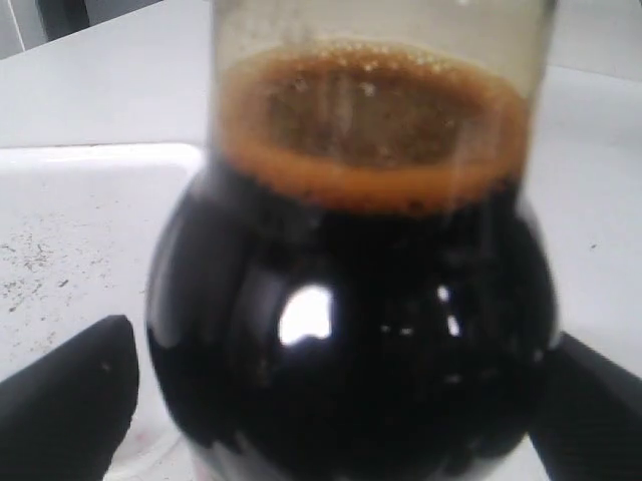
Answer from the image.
Which object lies further away from the lens, the spot at pixel column 201, row 126 or the spot at pixel column 567, row 408? Answer in a sentence.
The spot at pixel column 201, row 126 is deeper.
checking depth order, the spot at pixel column 31, row 411 or the spot at pixel column 132, row 187 nearer the camera? Tell me briefly.
The spot at pixel column 31, row 411, it seems.
Out of the spot at pixel column 587, row 434 and the spot at pixel column 43, row 291, which is closer in? Answer in a sentence.
That would be the spot at pixel column 587, row 434.
Distance of the spot at pixel column 32, row 109 from the lens (mm)? Answer in a sentence.
It's about 440 millimetres away.
What's the straight distance from the spot at pixel column 201, row 126 over to the spot at pixel column 32, row 109 (mm)? Tell me briefly.
Around 151 millimetres.
